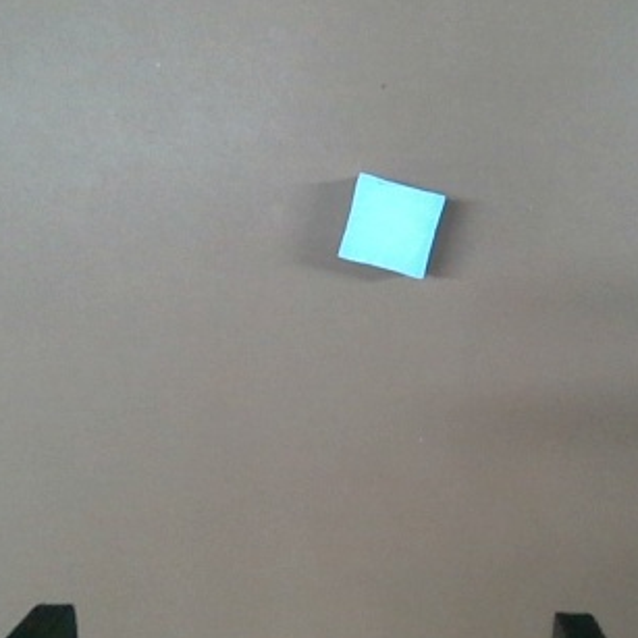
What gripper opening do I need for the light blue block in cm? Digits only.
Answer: 6.0
